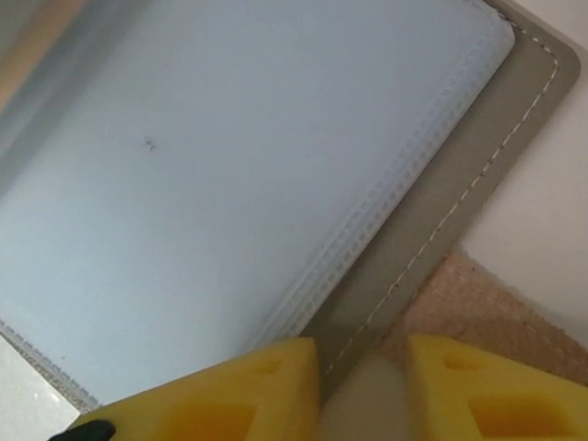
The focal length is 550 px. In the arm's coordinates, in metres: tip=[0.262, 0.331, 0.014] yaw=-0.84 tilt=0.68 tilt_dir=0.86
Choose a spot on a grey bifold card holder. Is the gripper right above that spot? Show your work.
Grey bifold card holder: at (253, 115)
Going straight down, the gripper lands at: (364, 362)
Gap right in the image ~ -0.018 m
Gap up in the image ~ 0.044 m
Image right, in the arm's axes = (cos(yaw), sin(yaw)) = (cos(-0.84), sin(-0.84)) = (0.667, -0.745)
Image up, in the arm's axes = (-sin(yaw), cos(yaw)) = (0.745, 0.667)
Move = gap right * image right + gap up * image up = -0.018 * (0.667, -0.745) + 0.044 * (0.745, 0.667) = (0.021, 0.043) m
Goal = tip + move = (0.262, 0.331) + (0.021, 0.043) = (0.283, 0.374) m
Distance to move = sqrt(0.021**2 + 0.043**2) = 0.048 m
Lined up (within 0.02 m)? 0.048 >= 0.02, so no
